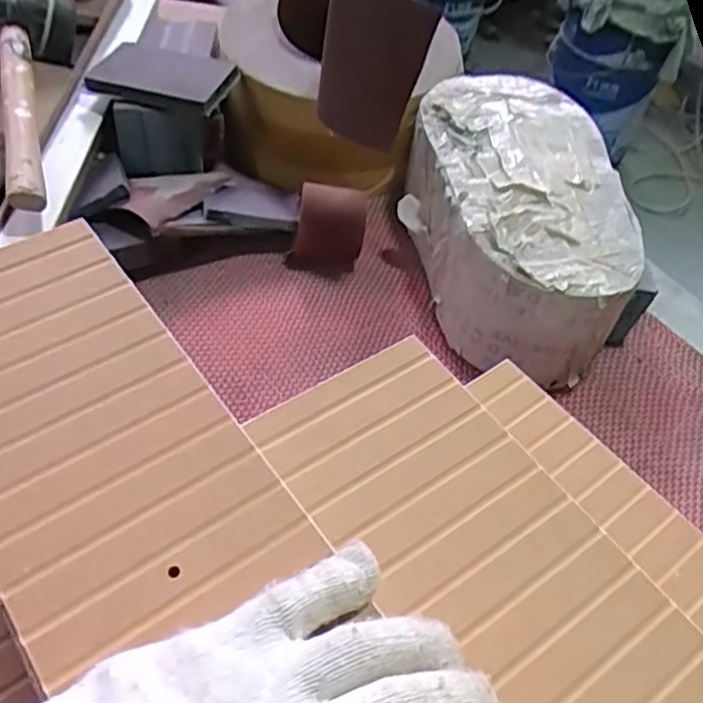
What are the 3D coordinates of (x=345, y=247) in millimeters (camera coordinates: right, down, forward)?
(-6, -97, 673)

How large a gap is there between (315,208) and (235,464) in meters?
0.358

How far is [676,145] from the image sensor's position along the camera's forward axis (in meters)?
1.896

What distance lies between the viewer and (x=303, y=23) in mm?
787

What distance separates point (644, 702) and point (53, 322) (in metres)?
0.306

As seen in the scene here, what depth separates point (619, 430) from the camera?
0.608 m

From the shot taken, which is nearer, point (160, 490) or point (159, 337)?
point (160, 490)

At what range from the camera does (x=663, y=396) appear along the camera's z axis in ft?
2.060

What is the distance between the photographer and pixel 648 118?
6.265ft

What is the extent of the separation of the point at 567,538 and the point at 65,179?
532 mm

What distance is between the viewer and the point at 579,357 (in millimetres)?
595

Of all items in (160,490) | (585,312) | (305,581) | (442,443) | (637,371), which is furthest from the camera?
(637,371)

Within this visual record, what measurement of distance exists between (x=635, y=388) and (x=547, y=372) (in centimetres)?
8.7

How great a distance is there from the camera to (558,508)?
0.334m

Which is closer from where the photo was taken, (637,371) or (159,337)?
(159,337)

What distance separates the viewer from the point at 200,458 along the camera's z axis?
12.37 inches

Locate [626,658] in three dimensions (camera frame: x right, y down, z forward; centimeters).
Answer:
(11.1, 12.3, 29.4)

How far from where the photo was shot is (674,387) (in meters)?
0.635

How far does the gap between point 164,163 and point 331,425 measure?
441 mm

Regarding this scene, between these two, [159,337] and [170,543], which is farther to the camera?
[159,337]

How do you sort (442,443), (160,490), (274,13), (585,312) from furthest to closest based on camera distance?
(274,13), (585,312), (442,443), (160,490)

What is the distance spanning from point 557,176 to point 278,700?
1.647ft

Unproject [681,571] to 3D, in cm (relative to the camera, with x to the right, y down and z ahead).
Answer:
(18.1, 12.0, 40.0)
